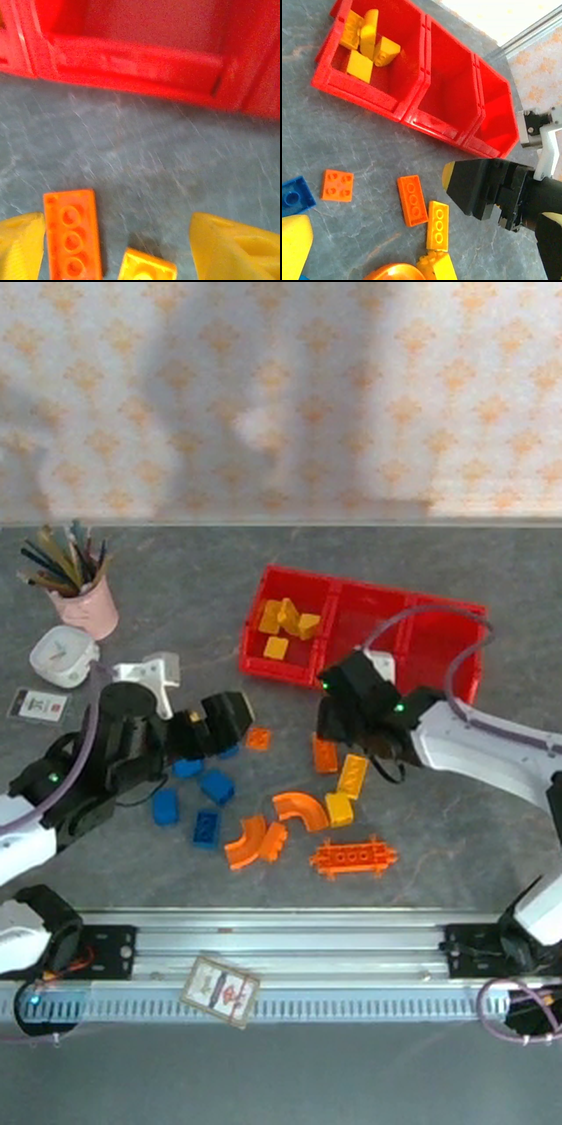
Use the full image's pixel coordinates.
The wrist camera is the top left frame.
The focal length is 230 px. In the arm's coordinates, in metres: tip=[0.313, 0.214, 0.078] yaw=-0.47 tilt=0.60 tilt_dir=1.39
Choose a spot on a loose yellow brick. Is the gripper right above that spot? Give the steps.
Loose yellow brick: pixel (146, 269)
Going straight down, the gripper lands at: (135, 200)
Error right in the image ~ 0.007 m
Error up in the image ~ -0.039 m
Image right, in the arm's axes = (cos(yaw), sin(yaw)) = (cos(-0.47), sin(-0.47)) = (0.892, -0.453)
Image up, in the arm's axes = (-sin(yaw), cos(yaw)) = (0.453, 0.892)
Move = error right * image right + error up * image up = 0.007 * (0.892, -0.453) + (-0.039) * (0.453, 0.892) = (-0.011, -0.038) m
Target = tip + move = (0.313, 0.214) + (-0.011, -0.038) = (0.302, 0.176) m
Distance to move = sqrt((-0.011)**2 + (-0.038)**2) = 0.040 m
Lined up (within 0.02 m)? 0.040 >= 0.02, so no
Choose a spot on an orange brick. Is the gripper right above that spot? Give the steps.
Orange brick: pixel (71, 233)
Going straight down, the gripper lands at: (135, 200)
Error right in the image ~ -0.039 m
Error up in the image ~ -0.019 m
Image right, in the arm's axes = (cos(yaw), sin(yaw)) = (cos(-0.47), sin(-0.47)) = (0.892, -0.453)
Image up, in the arm's axes = (-sin(yaw), cos(yaw)) = (0.453, 0.892)
Move = error right * image right + error up * image up = -0.039 * (0.892, -0.453) + (-0.019) * (0.453, 0.892) = (-0.043, 0.001) m
Target = tip + move = (0.313, 0.214) + (-0.043, 0.001) = (0.270, 0.215) m
Distance to move = sqrt((-0.043)**2 + 0.001**2) = 0.043 m
Lined up (within 0.02 m)? 0.043 >= 0.02, so no
